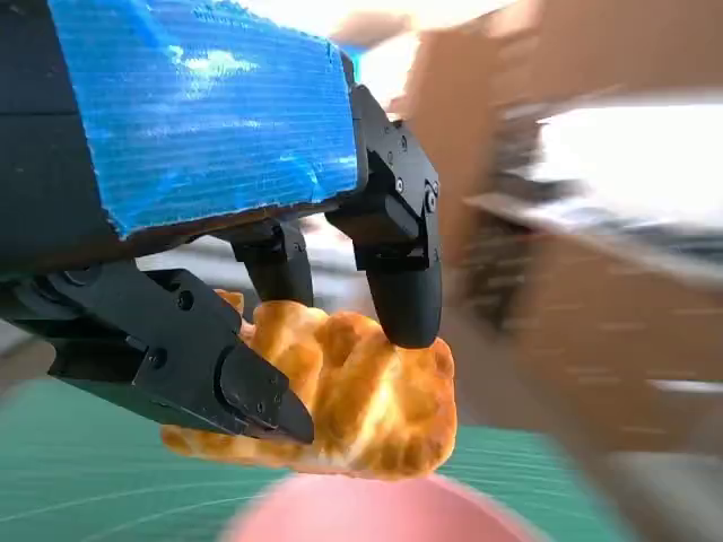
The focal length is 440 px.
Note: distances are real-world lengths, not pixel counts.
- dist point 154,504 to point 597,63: 2.95 m.
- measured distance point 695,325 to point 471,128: 2.30 m.
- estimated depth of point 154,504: 0.33 m.
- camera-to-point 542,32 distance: 3.00 m.
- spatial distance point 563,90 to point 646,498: 2.44 m.
